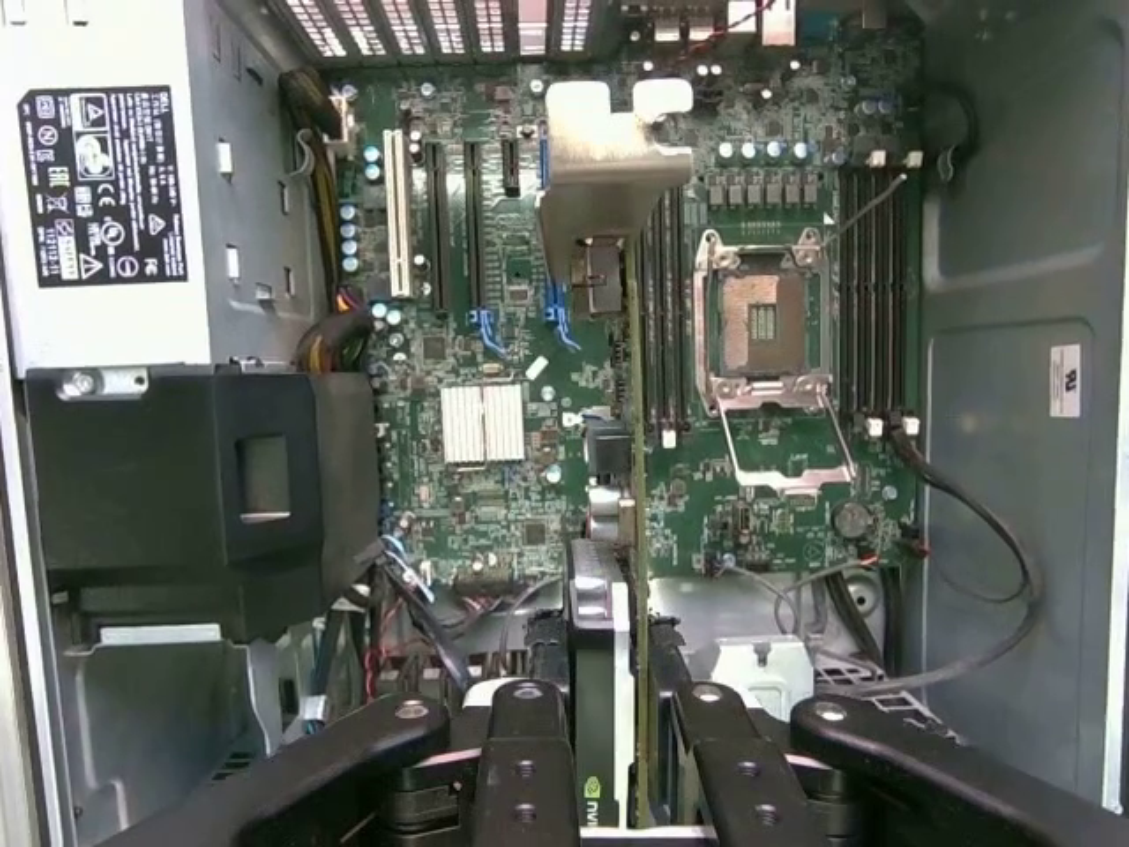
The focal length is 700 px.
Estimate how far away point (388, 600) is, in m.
0.373
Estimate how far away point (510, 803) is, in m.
0.075
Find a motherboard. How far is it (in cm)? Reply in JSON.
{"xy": [801, 133], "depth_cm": 38.1}
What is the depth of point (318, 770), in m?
0.084
